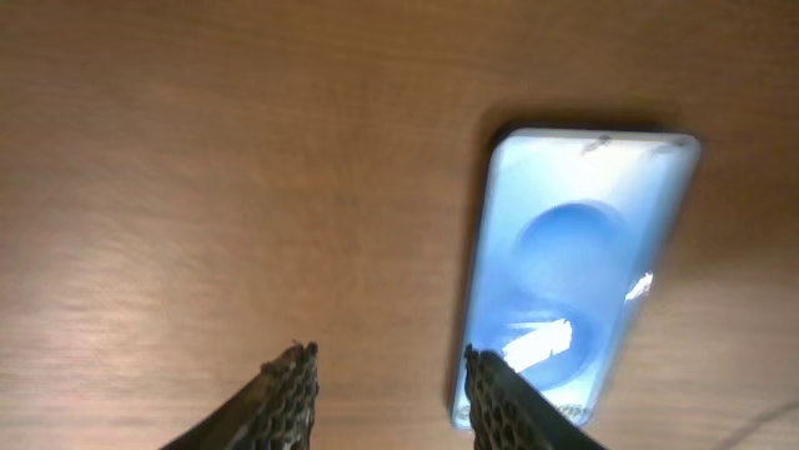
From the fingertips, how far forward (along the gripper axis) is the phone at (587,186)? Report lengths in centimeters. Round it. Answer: ~7 cm
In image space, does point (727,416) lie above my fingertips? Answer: no
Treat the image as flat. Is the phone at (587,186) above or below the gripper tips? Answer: above
